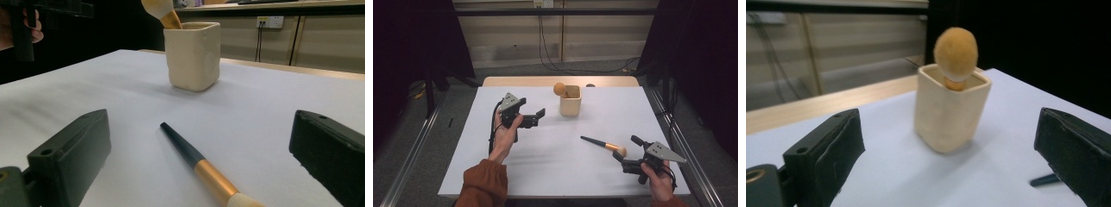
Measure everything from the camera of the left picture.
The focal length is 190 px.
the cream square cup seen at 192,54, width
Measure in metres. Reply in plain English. Close to 0.096 m.
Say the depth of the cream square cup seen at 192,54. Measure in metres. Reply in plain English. Looks like 0.300 m.
